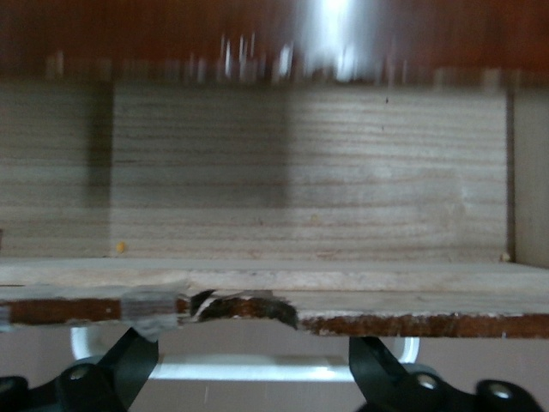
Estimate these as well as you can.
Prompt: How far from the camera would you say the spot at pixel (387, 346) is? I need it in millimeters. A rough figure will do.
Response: ~274mm

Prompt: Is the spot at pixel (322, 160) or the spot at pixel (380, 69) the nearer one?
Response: the spot at pixel (380, 69)

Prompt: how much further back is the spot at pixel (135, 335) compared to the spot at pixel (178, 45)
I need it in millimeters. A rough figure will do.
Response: ~24mm

